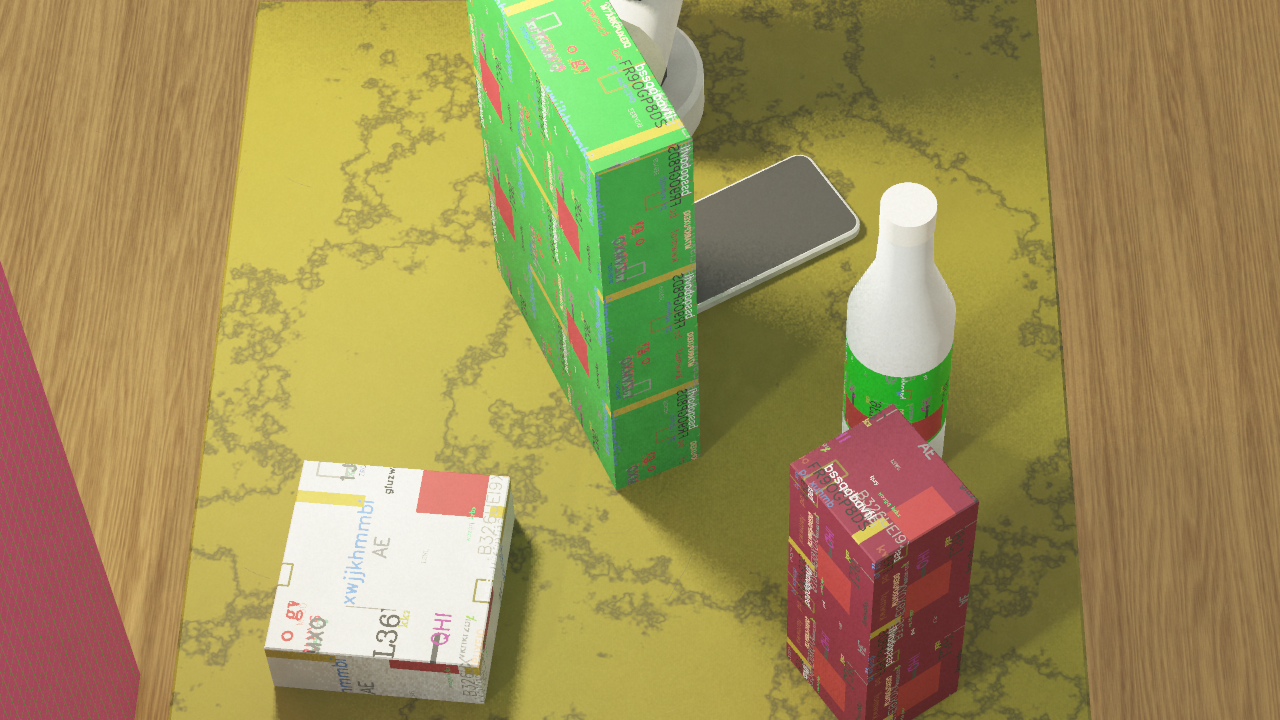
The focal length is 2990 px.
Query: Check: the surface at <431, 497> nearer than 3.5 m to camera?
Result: yes
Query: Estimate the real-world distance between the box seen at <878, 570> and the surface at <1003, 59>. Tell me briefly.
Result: Just about 0.55 m.
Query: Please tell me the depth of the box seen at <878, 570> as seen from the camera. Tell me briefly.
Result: About 1.50 m.
